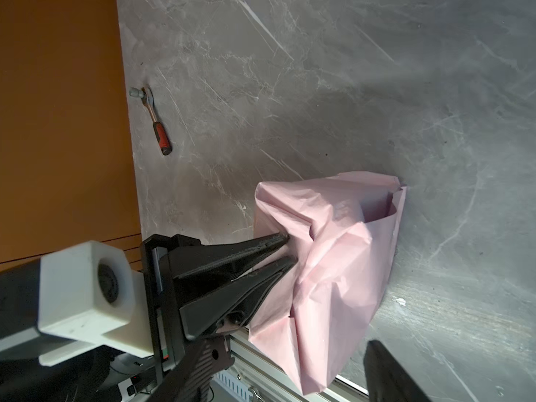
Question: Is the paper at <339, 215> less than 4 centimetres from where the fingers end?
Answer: no

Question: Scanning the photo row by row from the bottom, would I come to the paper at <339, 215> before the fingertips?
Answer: no

